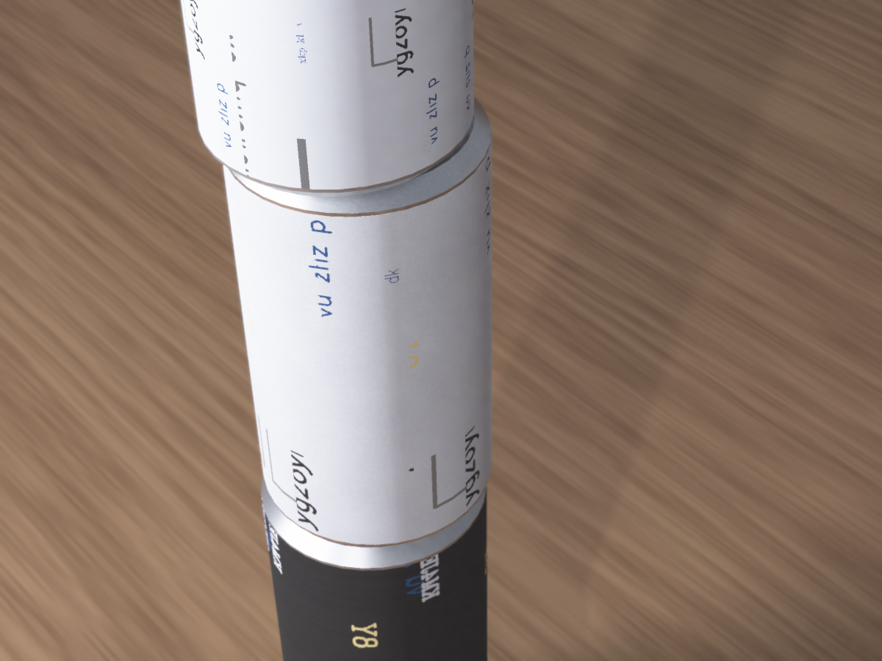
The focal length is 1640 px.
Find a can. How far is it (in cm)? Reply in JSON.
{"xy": [372, 347], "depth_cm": 40.4}
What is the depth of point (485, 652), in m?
0.522
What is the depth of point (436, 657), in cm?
49.0
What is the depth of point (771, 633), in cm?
67.2
